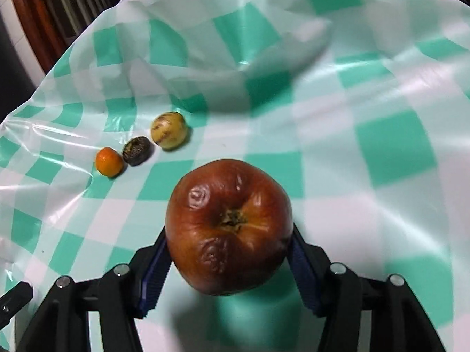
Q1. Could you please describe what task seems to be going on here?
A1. The gripper seems to be picking up or placing a wrinkled, red-brown round fruit.

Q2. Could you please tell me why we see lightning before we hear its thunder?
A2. Light travels much faster through air than sound does.

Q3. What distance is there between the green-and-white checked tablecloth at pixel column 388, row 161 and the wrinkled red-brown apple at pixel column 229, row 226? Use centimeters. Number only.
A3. 12.7

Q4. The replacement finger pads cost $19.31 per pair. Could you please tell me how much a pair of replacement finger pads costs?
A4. $19.31 per pair

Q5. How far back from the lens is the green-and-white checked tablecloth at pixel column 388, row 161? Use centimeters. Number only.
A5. 12.7

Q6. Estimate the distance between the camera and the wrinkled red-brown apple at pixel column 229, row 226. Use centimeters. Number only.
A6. 9.1

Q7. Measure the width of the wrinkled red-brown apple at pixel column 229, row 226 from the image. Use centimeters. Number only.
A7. 6.1

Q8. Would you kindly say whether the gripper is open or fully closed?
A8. The gripper is open, with its two fingers apart.

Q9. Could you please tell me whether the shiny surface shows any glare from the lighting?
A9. Yes, some bright glare

